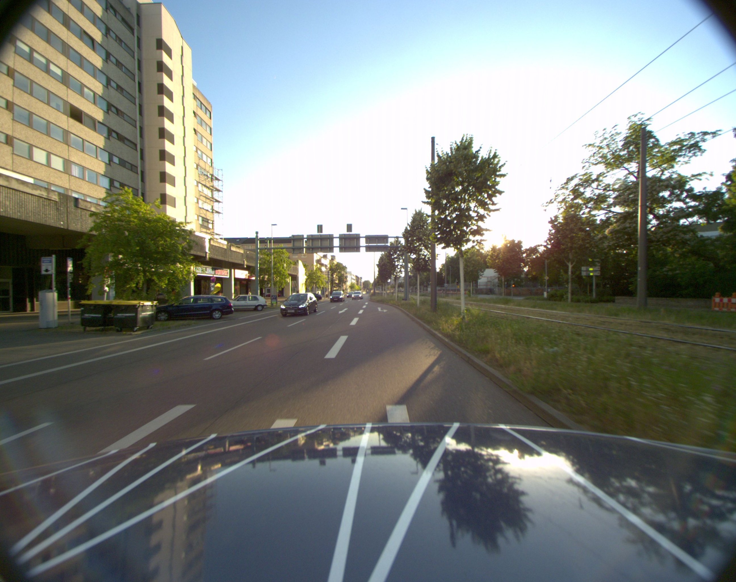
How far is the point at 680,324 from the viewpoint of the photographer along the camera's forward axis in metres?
9.96

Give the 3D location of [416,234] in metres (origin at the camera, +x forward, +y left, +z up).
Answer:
(17.72, -3.23, 4.05)

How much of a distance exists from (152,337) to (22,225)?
1148 cm

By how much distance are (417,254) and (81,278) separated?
32280mm

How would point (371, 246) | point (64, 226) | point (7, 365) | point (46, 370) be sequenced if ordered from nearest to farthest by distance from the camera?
1. point (46, 370)
2. point (7, 365)
3. point (64, 226)
4. point (371, 246)

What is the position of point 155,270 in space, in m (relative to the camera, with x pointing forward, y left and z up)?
(12.30, 10.19, 1.12)

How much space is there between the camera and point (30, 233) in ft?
51.6

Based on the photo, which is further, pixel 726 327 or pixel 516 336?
pixel 726 327

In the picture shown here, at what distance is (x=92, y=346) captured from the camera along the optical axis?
361 inches

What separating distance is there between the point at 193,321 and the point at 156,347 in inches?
317

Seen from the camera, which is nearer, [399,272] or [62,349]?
[62,349]

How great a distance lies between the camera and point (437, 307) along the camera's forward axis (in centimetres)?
1412

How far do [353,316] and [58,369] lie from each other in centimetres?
1214

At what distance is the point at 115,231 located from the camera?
10905 millimetres

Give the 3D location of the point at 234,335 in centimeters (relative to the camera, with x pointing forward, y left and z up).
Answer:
(1062, 555, -170)

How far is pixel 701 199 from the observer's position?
61.8ft

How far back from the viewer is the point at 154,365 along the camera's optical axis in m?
6.35

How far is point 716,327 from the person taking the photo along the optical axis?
8846 mm

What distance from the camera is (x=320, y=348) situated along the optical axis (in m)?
7.68

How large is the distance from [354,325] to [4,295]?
24316 millimetres

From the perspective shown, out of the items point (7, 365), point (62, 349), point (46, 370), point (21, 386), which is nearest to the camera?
point (21, 386)

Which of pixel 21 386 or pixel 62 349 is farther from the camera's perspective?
pixel 62 349

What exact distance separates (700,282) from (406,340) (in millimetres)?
29518
